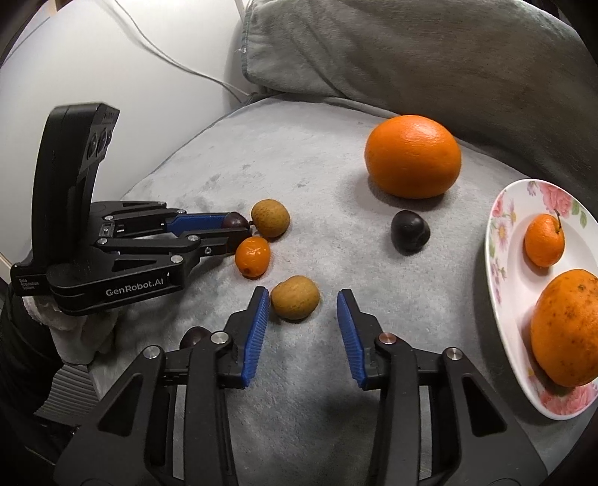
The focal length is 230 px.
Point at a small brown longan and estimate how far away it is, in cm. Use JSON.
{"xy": [295, 297], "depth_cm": 11.9}
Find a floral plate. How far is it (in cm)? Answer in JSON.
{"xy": [497, 232], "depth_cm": 10.3}
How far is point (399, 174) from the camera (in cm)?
14.2
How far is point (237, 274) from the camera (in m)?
0.157
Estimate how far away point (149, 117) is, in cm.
27.8
